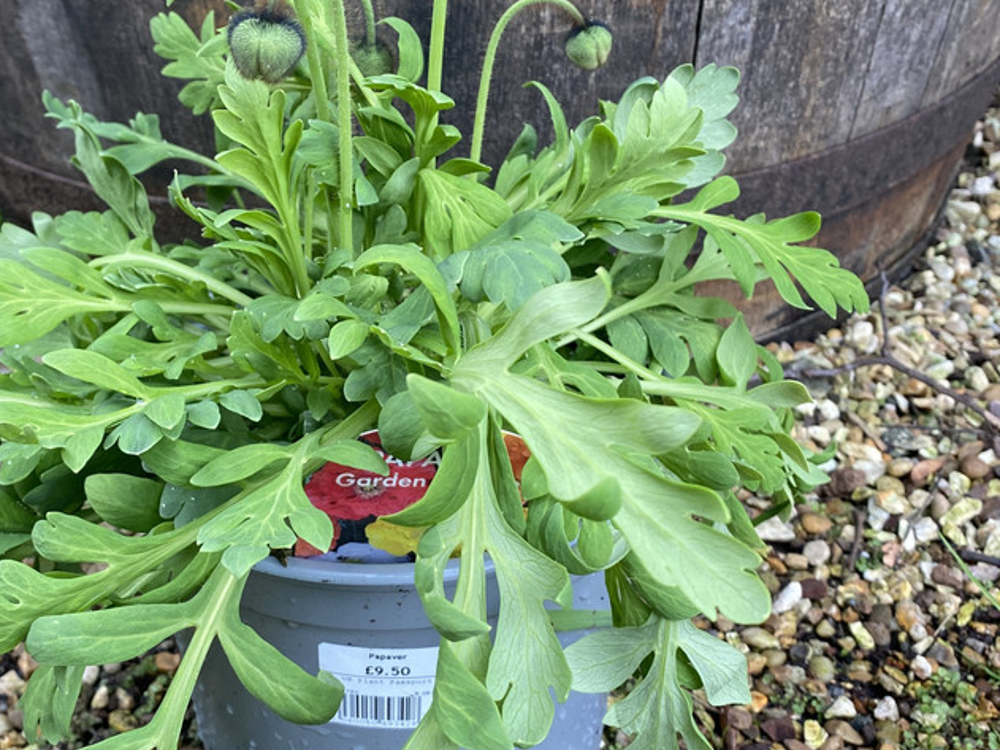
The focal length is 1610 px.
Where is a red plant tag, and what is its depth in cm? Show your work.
Location: (379, 500)
Edge pixels: (295, 546), (523, 443)
Span in the image = √((523 - 295)² + (546 - 443)²) = 250 px
Physical span ≈ 11.0 cm
Depth = focal length × physical span / span in the image = 1610 × 11.0 / 250 = 70.8 cm
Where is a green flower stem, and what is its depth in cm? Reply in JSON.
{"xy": [344, 61], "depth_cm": 64.6}
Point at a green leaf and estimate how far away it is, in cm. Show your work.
Location: (645, 492)
Edge pixels: (474, 352), (766, 612)
Span in the image = √((766 - 474)² + (612 - 352)²) = 391 px
Physical span ≈ 14.0 cm
Depth = focal length × physical span / span in the image = 1610 × 14.0 / 391 = 57.6 cm
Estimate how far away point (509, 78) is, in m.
0.93
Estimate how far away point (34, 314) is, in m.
0.71
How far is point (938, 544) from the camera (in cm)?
97.3
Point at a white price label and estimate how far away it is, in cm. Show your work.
Location: (381, 684)
Edge pixels: (319, 668), (431, 695)
Span in the image = √((431 - 319)² + (695 - 668)²) = 115 px
Physical span ≈ 5.1 cm
Depth = focal length × physical span / span in the image = 1610 × 5.1 / 115 = 71.4 cm
